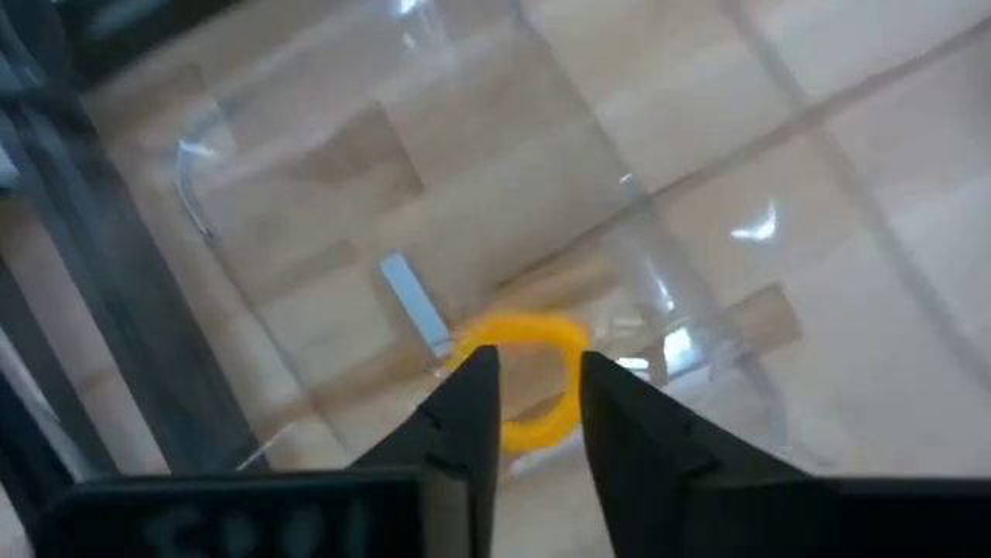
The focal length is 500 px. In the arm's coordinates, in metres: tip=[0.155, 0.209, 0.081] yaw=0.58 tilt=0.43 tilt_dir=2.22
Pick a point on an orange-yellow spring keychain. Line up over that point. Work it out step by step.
Orange-yellow spring keychain: at (534, 406)
Where the gripper would land: (535, 352)
Error right in the image ≈ 0.000 m
Error up in the image ≈ -0.019 m
Image right, in the arm's axes = (cos(yaw), sin(yaw)) = (cos(0.58), sin(0.58)) = (0.836, 0.548)
Image up, in the arm's axes = (-sin(yaw), cos(yaw)) = (-0.548, 0.836)
Move = error right × image right + error up × image up = 0.000 × (0.836, 0.548) + (-0.019) × (-0.548, 0.836) = (0.010, -0.016) m
Goal = tip + move = (0.155, 0.209) + (0.010, -0.016) = (0.165, 0.193) m
Distance to move = √(0.010² + (-0.016)²) = 0.019 m
Lined up before the move (within 0.02 m)? 0.019 < 0.02, so yes
